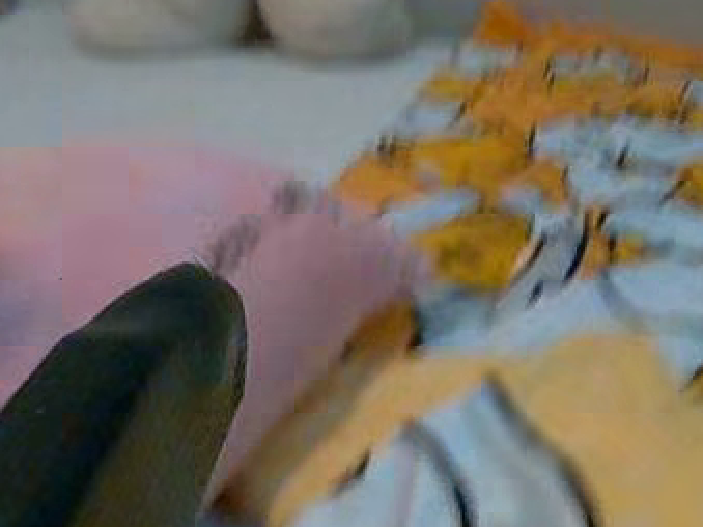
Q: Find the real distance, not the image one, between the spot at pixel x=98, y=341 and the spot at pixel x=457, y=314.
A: Straight line: 435 mm.
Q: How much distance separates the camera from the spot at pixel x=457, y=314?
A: About 507 mm.
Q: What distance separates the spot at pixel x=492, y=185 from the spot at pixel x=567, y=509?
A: Around 438 mm, point to point.
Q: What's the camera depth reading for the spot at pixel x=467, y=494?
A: About 305 mm from the camera.
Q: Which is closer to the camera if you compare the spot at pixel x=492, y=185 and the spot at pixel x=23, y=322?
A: the spot at pixel x=23, y=322
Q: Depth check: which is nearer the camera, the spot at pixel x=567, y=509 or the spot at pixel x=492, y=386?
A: The spot at pixel x=567, y=509 is the nearer one.
